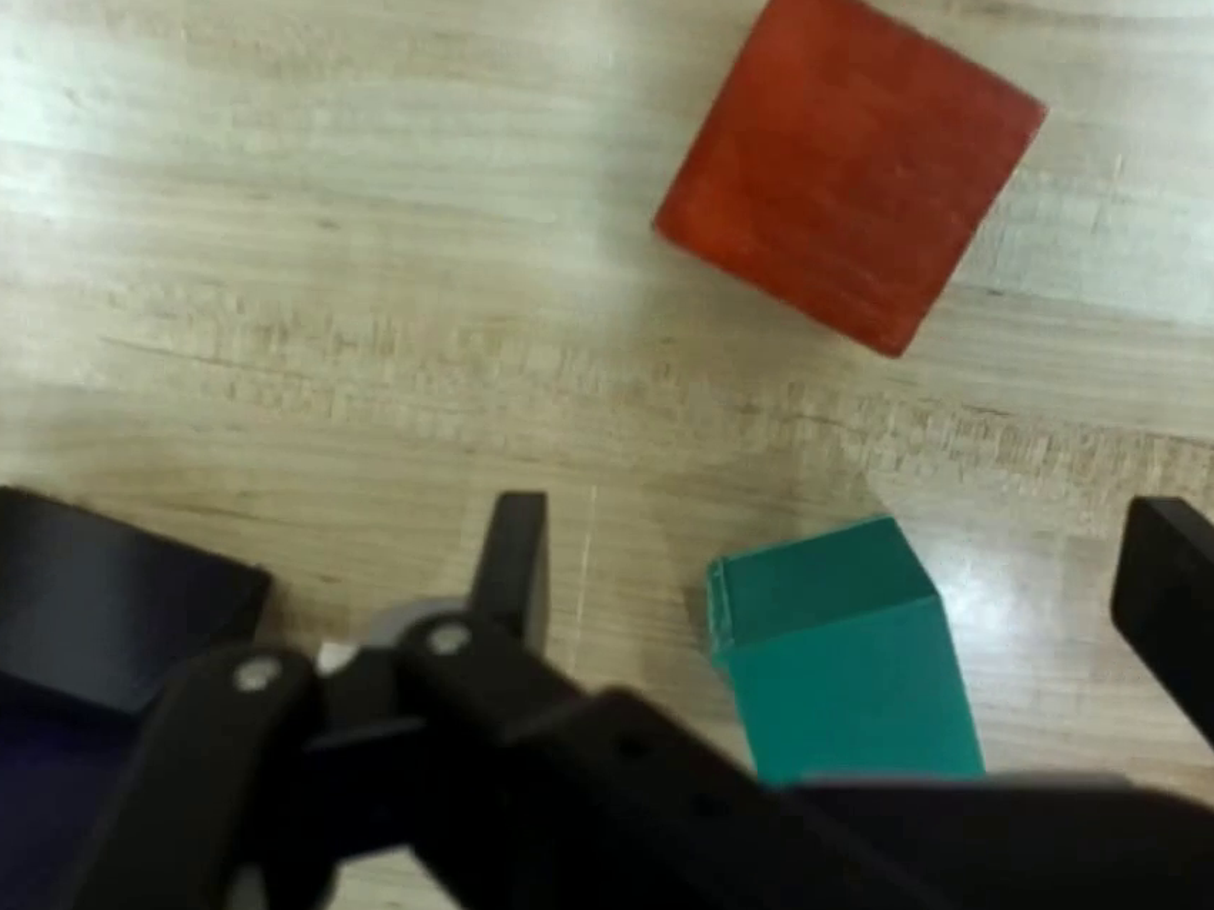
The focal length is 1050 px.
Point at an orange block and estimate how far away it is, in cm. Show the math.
Location: (862, 143)
Edges: (776, 296), (920, 33)
Apparent size = √((920 − 776)² + (296 − 33)²) = 300 px
True size ≈ 4.9 cm
Depth = focal length × true size ÷ apparent size = 1050 × 4.9 ÷ 300 = 17.1 cm
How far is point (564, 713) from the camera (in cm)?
9.4
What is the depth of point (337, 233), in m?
0.235
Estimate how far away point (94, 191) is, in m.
0.234
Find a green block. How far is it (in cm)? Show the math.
Location: (836, 663)
Edges: (735, 696), (950, 640)
Apparent size = √((950 − 735)² + (696 − 640)²) = 222 px
True size ≈ 4.2 cm
Depth = focal length × true size ÷ apparent size = 1050 × 4.2 ÷ 222 = 19.9 cm
